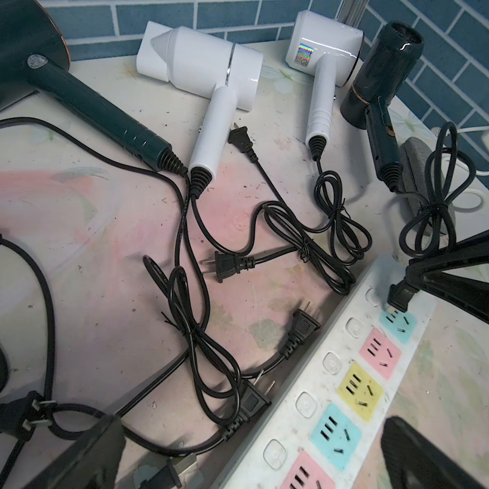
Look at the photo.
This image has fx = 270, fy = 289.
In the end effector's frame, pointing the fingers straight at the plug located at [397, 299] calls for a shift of 13.3 cm to the right and 5.4 cm down.
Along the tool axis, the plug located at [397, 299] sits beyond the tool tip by 14.7 cm.
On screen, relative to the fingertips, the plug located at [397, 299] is higher.
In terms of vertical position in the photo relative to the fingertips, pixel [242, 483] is further down.
